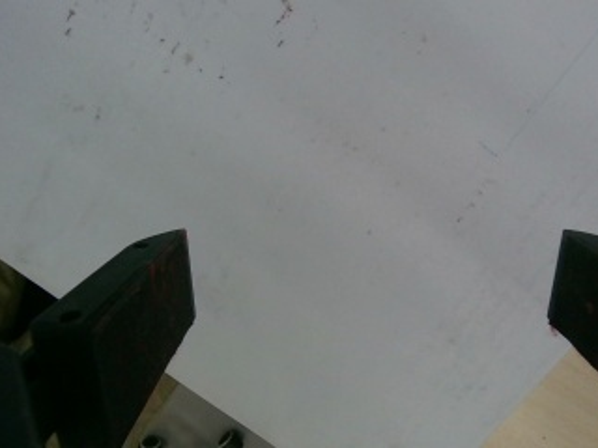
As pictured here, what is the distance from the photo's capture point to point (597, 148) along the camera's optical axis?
22.2 cm

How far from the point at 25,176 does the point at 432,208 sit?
0.827ft

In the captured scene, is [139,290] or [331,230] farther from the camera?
[331,230]

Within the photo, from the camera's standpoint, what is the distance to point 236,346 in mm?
267

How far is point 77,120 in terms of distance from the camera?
0.840 feet

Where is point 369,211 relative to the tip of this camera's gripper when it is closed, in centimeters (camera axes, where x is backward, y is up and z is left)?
(-13.2, 1.4, -2.5)

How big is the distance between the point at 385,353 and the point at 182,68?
0.214 m

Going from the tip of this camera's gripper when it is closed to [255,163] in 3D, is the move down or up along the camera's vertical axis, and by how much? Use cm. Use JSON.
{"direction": "up", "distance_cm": 4.3}

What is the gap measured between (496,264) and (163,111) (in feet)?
0.725

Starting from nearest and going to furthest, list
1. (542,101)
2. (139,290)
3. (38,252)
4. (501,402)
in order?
(139,290) → (542,101) → (501,402) → (38,252)

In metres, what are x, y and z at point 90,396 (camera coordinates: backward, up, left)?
(-0.064, -0.026, 0.031)

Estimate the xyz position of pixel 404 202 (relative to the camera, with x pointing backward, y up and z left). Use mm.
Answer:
(-240, 13, -64)

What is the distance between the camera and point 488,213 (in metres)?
0.235

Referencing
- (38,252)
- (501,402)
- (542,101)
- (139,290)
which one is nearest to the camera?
(139,290)

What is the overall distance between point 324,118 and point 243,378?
17.4cm

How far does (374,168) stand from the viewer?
0.239 metres

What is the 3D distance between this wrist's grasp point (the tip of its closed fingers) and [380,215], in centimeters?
13.6

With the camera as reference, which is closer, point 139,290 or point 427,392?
point 139,290

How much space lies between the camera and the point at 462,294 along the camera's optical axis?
0.244 meters

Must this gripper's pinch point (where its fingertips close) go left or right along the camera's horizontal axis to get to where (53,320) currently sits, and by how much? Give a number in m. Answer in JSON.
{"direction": "left", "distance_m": 0.055}

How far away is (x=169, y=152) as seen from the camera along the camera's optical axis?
0.252m

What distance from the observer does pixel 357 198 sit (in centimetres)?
24.3

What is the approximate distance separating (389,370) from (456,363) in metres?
0.043

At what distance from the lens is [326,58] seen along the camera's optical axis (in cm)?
23.3

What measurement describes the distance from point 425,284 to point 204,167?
0.153 metres

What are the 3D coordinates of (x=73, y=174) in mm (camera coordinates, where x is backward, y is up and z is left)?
(-262, 31, 138)
